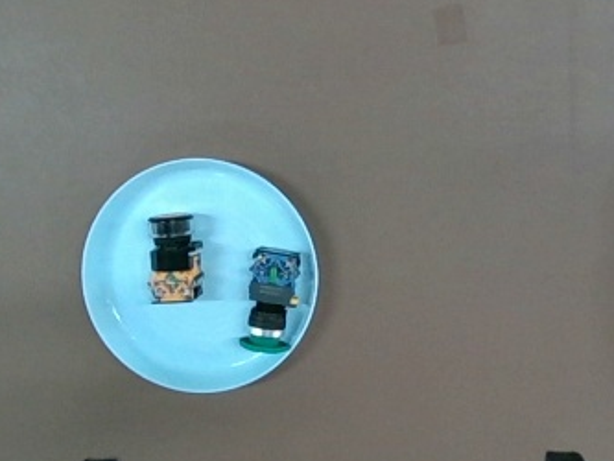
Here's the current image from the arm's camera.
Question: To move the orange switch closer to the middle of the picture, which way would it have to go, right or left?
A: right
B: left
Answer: A: right

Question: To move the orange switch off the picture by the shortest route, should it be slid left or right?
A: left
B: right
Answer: A: left

